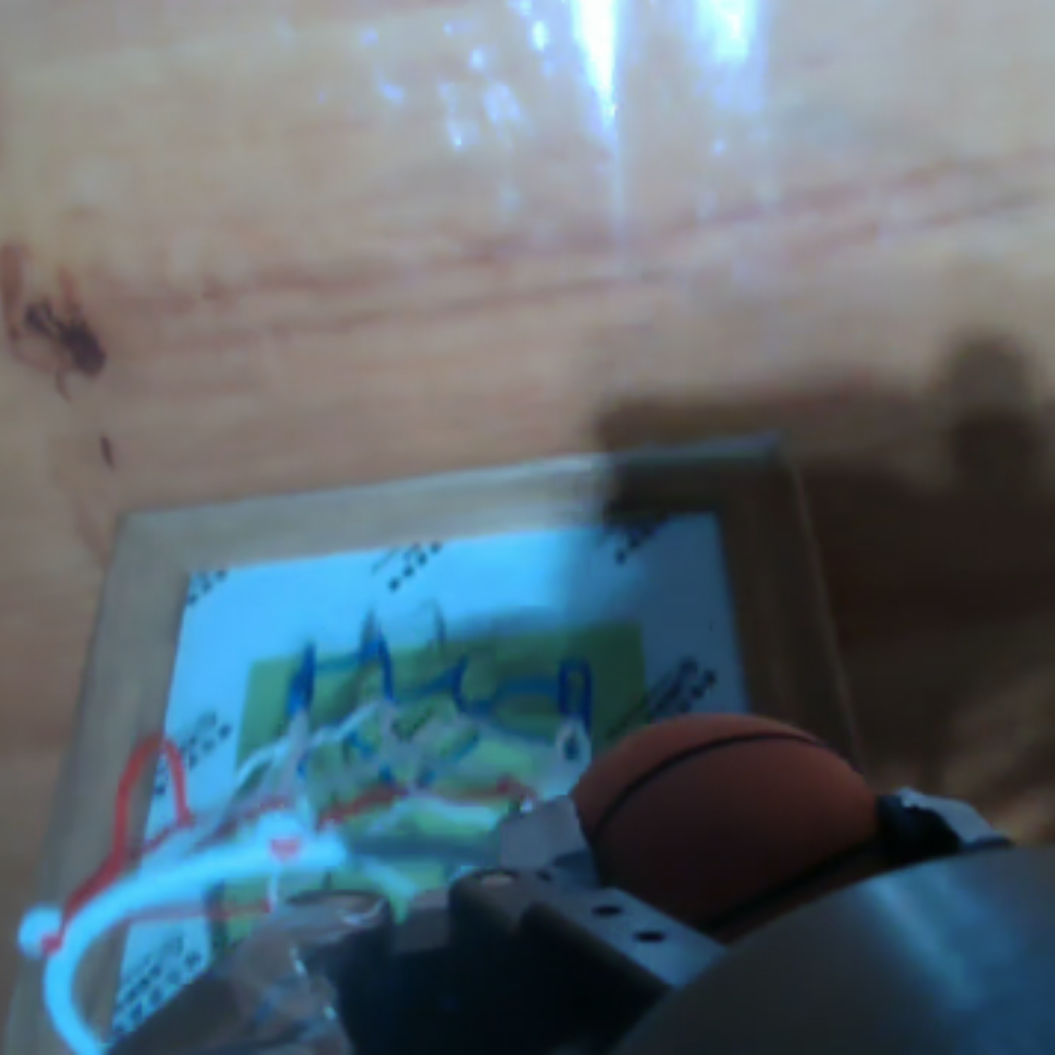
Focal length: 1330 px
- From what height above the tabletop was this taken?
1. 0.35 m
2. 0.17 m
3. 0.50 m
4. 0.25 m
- 3. 0.50 m
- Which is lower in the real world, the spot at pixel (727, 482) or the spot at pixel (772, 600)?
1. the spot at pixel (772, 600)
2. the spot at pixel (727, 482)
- 2. the spot at pixel (727, 482)
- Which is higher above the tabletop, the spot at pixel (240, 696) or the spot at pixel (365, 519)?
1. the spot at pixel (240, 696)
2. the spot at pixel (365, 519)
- 1. the spot at pixel (240, 696)
